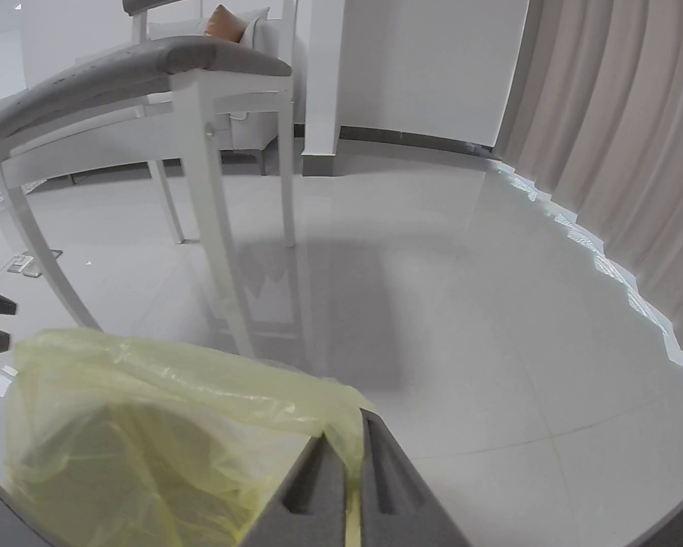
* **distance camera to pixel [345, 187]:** 102.5 centimetres
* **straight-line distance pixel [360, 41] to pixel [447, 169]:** 94.3 centimetres
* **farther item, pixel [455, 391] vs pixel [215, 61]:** Pixel [455, 391]
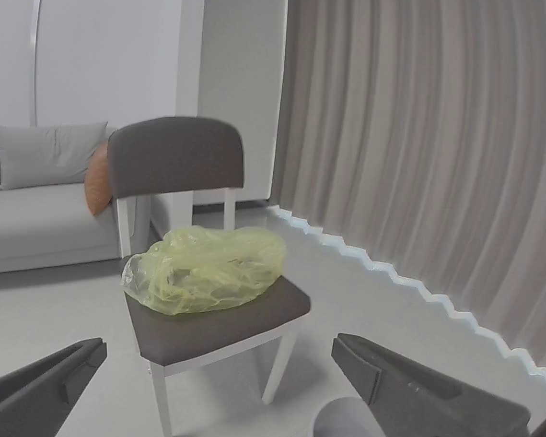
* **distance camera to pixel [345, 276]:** 155.0 centimetres
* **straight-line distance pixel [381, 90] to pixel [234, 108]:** 115.7 centimetres
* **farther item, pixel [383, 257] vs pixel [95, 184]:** Pixel [383, 257]
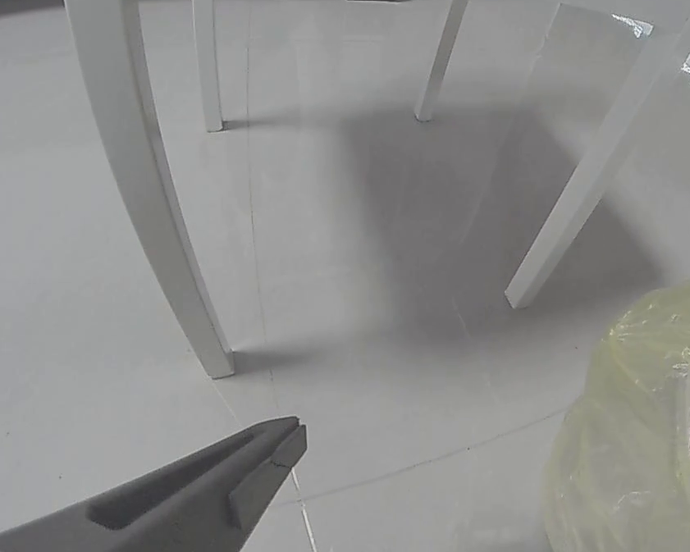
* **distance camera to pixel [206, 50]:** 51.7 centimetres
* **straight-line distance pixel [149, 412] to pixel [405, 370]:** 24.8 centimetres
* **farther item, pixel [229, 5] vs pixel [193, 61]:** Pixel [229, 5]
